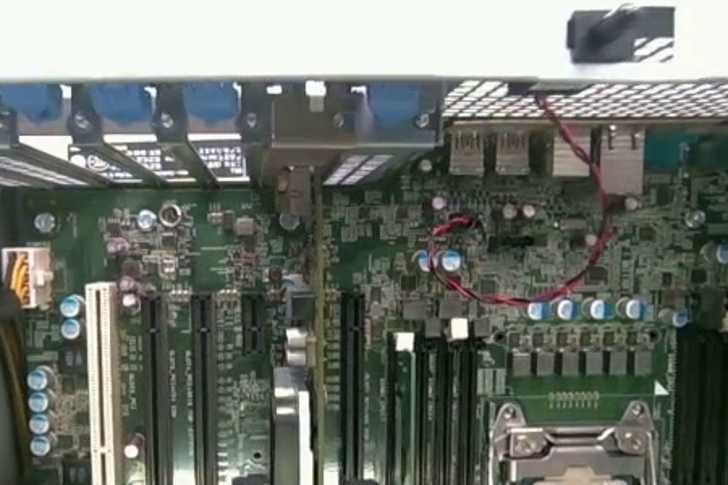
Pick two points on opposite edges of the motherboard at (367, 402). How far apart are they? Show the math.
Physical size ≈ 27.5 cm
Opposite edges: (31, 450), (678, 358)
Apparent size = √((678 - 31)² + (450 - 358)²) = 654 px
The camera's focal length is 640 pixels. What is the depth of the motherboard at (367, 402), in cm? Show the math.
Distance = focal length × physical size / apparent size = 640 × 27.5 / 654 = 26.9 cm
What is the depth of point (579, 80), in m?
0.114
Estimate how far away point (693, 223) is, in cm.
26.4
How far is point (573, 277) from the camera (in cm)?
26.5
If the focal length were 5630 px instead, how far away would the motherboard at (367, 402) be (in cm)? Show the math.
Distance = focal length × physical size / apparent size = 5630 × 27.5 / 654 = 236.7 cm
